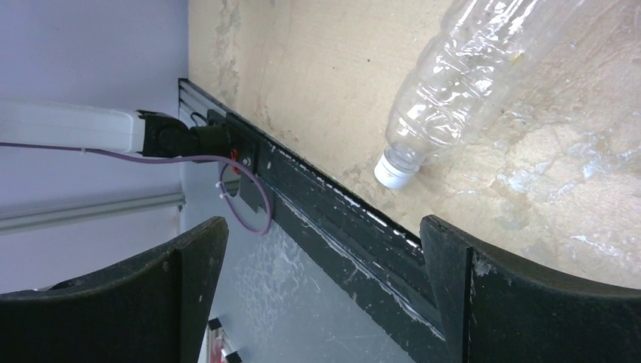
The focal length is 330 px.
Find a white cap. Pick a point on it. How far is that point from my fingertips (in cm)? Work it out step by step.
Where the fingertips would meet: at (323, 220), depth ≈ 15.0 cm
White cap: at (392, 178), depth ≈ 26.5 cm
Ahead = object depth − fingertip depth = 26.5 − 15.0 = 11.5 cm
Right of the fingertips ≈ 5.5 cm
Down from the fingertips ≈ -2.2 cm
Straight-line distance = √(ahead² + right² + down²) = √(11.5² + 5.5² + (-2.2)²) = 12.9 cm
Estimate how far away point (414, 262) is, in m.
0.31
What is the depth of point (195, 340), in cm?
11.4
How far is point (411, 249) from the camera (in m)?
0.31
